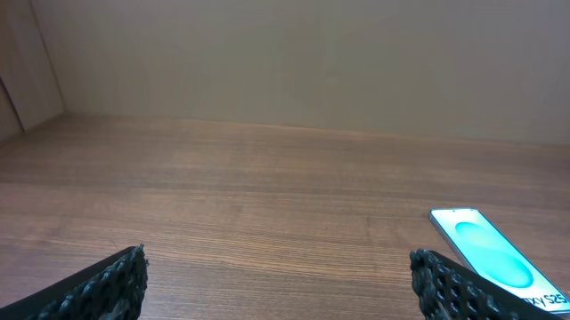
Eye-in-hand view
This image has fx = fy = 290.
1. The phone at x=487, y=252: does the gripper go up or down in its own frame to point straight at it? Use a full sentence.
For pointing at the phone at x=487, y=252, the required vertical shift in the gripper's frame is down.
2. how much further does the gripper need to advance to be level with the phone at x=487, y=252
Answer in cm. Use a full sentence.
Along where the gripper points, the separation between its tips and the phone at x=487, y=252 is 17.4 centimetres.
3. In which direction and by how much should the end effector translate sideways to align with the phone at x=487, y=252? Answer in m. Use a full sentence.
Centering the tool tip on the phone at x=487, y=252 calls for a sideways translation of 0.229 metres right.
